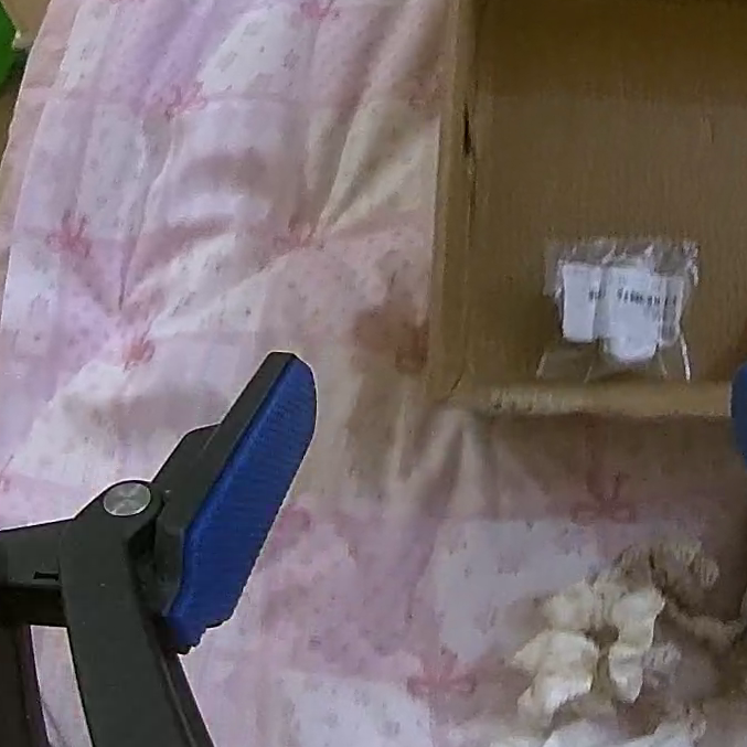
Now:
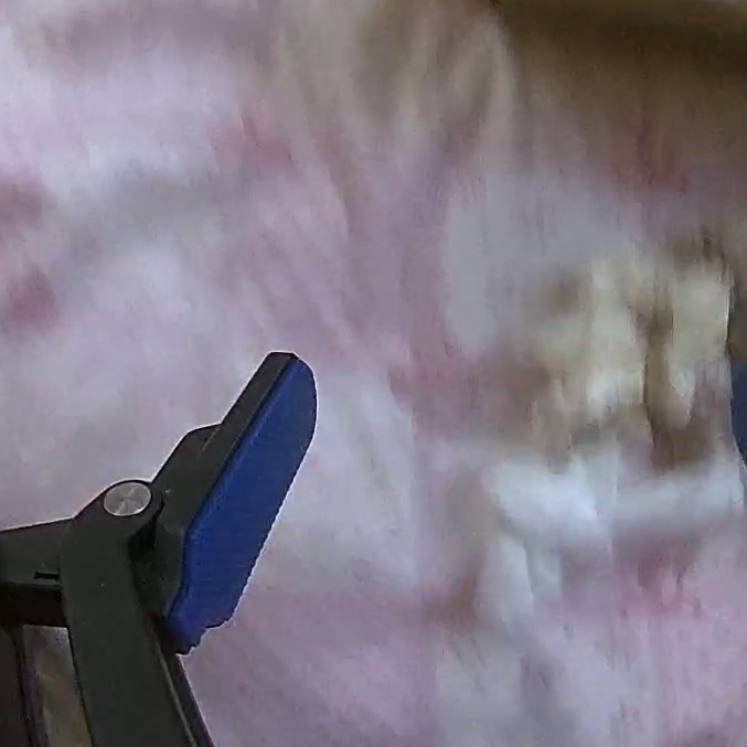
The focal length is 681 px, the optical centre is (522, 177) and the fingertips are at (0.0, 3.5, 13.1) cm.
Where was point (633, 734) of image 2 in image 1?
out of view
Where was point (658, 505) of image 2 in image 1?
out of view
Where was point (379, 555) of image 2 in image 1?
out of view
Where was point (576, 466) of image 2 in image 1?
[551, 741]
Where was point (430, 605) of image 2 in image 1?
out of view
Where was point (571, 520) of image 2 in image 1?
out of view
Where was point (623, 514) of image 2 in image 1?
out of view
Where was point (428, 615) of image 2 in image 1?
out of view
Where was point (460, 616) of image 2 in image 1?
out of view
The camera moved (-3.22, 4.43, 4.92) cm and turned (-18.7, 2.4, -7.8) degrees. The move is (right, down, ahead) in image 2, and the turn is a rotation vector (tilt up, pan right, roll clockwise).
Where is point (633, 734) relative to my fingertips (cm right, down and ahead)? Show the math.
Same point in image 1: out of view, so can't triangulate
Depth by eye ≈ 13.9 cm
Right of the camera ≈ 3.1 cm
Down from the camera ≈ 15.3 cm
Offset = (right, down, depth) - fingertips = (3.1, 15.3, 13.9) - (0.0, 3.5, 13.1) = (3.1, 11.8, 0.8) cm
Would the fingertips close on that exact spot? no
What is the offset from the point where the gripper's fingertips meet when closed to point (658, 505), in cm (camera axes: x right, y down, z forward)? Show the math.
Same point in image 1: out of view, so can't triangulate
Depth by eye ≈ 17.9 cm
Right of the camera ≈ 3.9 cm
Down from the camera ≈ 9.5 cm
Offset = (right, down, depth) - fingertips = (3.9, 9.5, 17.9) - (0.0, 3.5, 13.1) = (3.9, 6.0, 4.8) cm
Would the fingertips close on that exact spot? no
